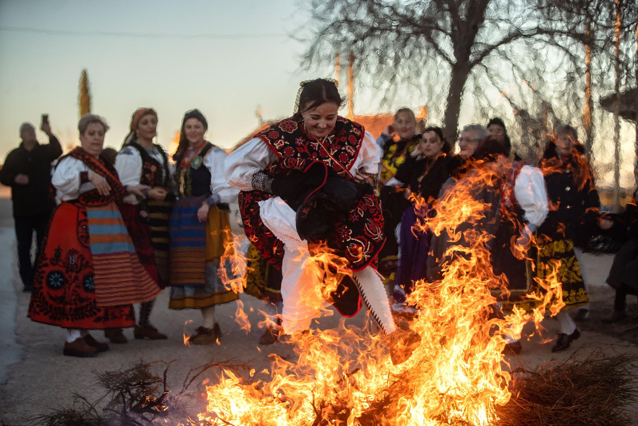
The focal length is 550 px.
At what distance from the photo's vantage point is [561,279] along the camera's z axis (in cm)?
465

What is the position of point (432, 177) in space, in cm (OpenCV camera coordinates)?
(110, -35, 535)

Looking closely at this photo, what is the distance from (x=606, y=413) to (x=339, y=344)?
4.85 ft

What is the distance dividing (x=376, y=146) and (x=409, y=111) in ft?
8.28

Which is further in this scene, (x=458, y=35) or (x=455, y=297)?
(x=458, y=35)

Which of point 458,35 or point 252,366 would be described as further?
point 458,35

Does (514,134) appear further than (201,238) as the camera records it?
Yes

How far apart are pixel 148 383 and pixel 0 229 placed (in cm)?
932

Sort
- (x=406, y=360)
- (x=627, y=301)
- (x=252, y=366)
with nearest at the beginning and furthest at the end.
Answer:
1. (x=406, y=360)
2. (x=252, y=366)
3. (x=627, y=301)

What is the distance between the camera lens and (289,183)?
10.4ft

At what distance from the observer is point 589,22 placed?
261 inches

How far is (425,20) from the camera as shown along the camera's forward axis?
7203 millimetres

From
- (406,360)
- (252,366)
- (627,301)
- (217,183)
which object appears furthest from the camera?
(627,301)

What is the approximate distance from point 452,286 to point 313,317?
915 millimetres

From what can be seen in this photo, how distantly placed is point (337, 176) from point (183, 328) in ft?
10.3

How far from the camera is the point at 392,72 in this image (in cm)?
728

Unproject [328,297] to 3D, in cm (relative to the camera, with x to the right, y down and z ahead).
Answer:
(6, 50, 330)

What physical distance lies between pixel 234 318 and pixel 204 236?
1.27 m

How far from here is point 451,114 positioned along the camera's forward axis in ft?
23.0

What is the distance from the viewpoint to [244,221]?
3.46 metres

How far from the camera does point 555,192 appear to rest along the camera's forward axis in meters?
4.80

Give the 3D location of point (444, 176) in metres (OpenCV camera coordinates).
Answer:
(1.20, -0.35, 5.28)

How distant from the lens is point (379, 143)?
6078 mm
